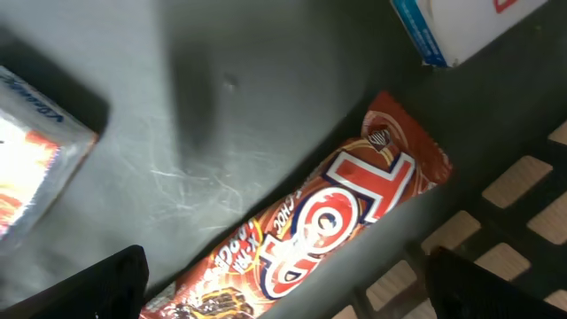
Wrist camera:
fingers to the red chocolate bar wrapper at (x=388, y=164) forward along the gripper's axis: 1.5 in.
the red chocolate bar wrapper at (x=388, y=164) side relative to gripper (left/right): Right.
